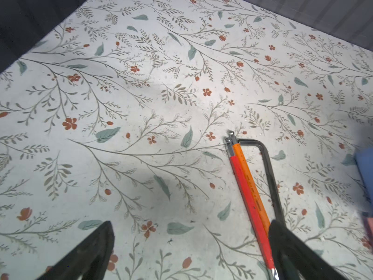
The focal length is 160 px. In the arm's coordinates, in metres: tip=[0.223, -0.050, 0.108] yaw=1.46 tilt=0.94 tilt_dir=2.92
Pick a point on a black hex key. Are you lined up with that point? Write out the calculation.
Black hex key: at (271, 180)
Going straight down, the gripper lands at: (176, 228)
Error right in the image ≈ 0.134 m
Error up in the image ≈ 0.056 m
Image right, in the arm's axes = (cos(yaw), sin(yaw)) = (cos(1.46), sin(1.46)) = (0.111, 0.994)
Image up, in the arm's axes = (-sin(yaw), cos(yaw)) = (-0.994, 0.111)
Move = error right × image right + error up × image up = 0.134 × (0.111, 0.994) + 0.056 × (-0.994, 0.111) = (-0.041, 0.139) m
New position = tip + move = (0.223, -0.050) + (-0.041, 0.139) = (0.182, 0.089) m
Distance to move = √((-0.041)² + 0.139²) = 0.145 m
Lined up (within 0.02 m)? 0.145 ≥ 0.02, so no
